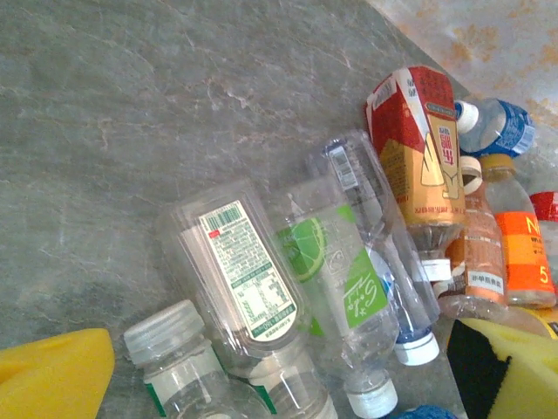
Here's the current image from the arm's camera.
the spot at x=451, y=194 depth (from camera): 27 cm
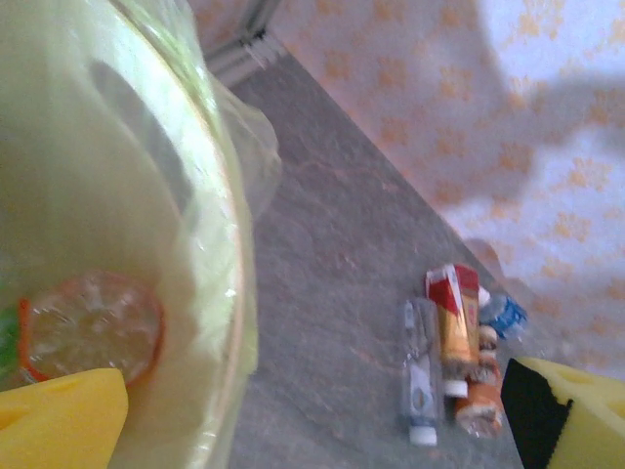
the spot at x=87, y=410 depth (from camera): 8 cm
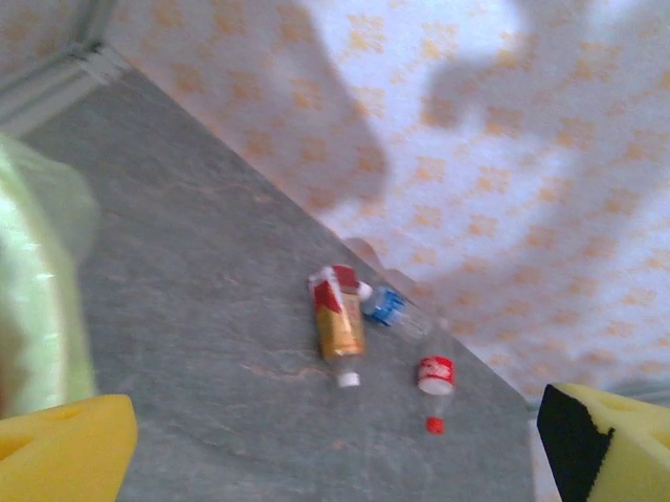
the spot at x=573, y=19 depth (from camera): 47 cm
